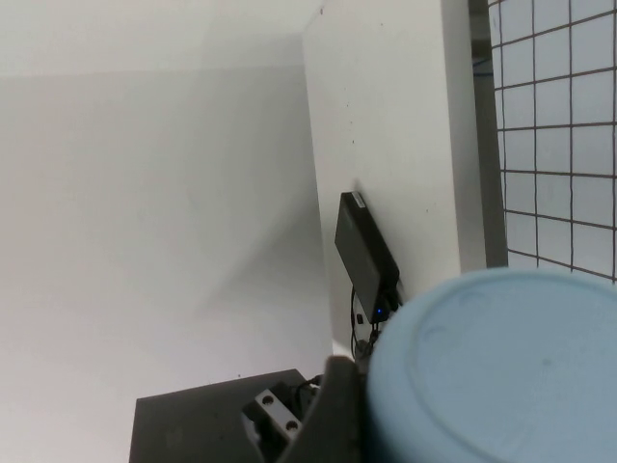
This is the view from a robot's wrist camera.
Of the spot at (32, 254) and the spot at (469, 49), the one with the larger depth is the spot at (32, 254).
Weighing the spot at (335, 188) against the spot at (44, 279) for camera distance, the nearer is the spot at (335, 188).
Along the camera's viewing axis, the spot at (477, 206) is 0.657 m out.
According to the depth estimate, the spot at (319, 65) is 1.057 m from the camera.
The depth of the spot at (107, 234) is 1.260 m.
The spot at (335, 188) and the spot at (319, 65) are 0.225 m apart.
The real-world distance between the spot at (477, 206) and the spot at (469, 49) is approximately 0.170 m.
